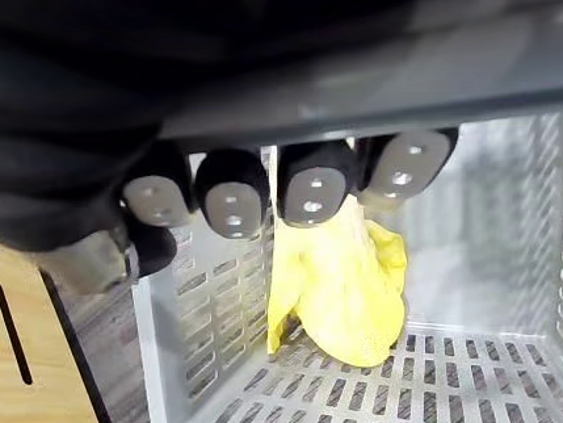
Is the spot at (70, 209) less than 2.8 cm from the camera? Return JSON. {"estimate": false}
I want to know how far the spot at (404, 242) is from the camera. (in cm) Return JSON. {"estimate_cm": 34.0}
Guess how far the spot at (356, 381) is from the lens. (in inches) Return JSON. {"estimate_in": 11.0}
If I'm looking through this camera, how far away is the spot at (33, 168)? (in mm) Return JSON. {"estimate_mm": 57}
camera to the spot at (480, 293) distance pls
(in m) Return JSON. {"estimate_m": 0.338}
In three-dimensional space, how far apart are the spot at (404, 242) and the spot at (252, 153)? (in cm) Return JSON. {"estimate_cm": 27.3}
